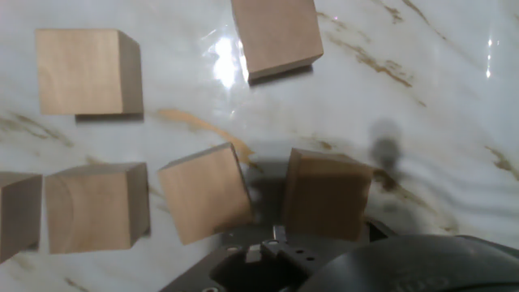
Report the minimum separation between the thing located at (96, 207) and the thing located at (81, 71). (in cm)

4.1

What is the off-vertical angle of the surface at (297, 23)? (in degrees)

88

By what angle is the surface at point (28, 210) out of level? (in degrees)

89

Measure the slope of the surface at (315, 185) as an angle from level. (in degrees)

1

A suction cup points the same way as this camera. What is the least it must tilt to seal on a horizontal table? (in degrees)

5

